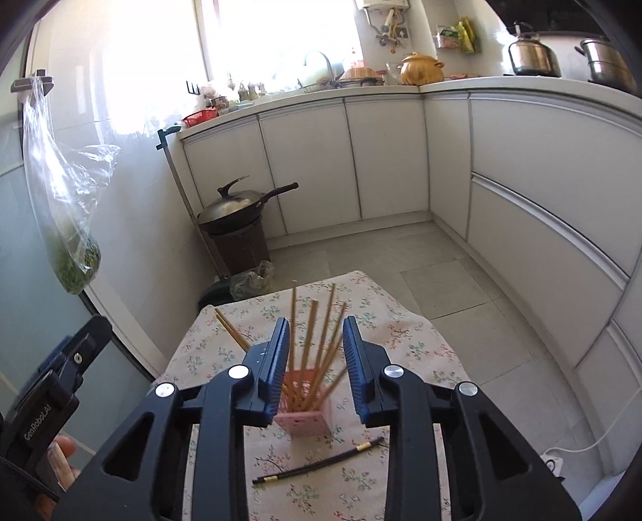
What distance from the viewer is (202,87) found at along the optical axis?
1.185 m

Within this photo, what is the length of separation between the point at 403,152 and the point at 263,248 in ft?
2.722

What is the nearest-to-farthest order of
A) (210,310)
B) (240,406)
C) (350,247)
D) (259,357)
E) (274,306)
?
(240,406) → (259,357) → (274,306) → (210,310) → (350,247)

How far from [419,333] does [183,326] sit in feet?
2.690

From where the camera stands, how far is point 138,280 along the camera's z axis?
2.048 ft

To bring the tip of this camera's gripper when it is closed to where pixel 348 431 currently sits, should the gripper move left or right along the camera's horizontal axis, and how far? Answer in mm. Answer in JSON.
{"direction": "right", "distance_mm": 47}

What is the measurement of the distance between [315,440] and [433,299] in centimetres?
71.1

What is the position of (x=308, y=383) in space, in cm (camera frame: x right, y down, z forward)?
(-1.2, 16.9, 32.4)

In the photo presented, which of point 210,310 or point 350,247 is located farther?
point 350,247

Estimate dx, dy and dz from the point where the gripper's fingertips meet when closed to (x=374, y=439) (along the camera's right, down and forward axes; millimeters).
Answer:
(83, 220, 163)

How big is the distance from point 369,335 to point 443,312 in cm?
48.1

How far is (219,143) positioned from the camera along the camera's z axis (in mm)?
1005

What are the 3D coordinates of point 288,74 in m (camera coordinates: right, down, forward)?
(-0.191, -1.288, 1.294)

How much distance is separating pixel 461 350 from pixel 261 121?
120.4 centimetres

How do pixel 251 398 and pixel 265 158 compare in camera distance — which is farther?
pixel 265 158

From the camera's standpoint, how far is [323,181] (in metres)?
1.162

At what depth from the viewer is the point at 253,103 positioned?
1.314 meters

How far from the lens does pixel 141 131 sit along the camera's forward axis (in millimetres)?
652

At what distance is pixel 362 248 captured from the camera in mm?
1232

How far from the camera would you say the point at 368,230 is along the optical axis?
134.0 cm

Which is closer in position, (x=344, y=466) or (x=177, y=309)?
(x=344, y=466)

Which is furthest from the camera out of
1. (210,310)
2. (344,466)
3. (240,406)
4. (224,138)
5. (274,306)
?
(224,138)

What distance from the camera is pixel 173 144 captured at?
90.2 cm

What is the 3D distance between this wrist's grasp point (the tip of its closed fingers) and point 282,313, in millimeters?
434

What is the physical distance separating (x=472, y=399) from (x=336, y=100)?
1189mm

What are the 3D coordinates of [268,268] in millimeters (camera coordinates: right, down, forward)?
(-211, 13, 1061)

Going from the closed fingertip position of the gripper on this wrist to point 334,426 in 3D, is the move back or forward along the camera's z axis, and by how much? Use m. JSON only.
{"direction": "forward", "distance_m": 0.194}
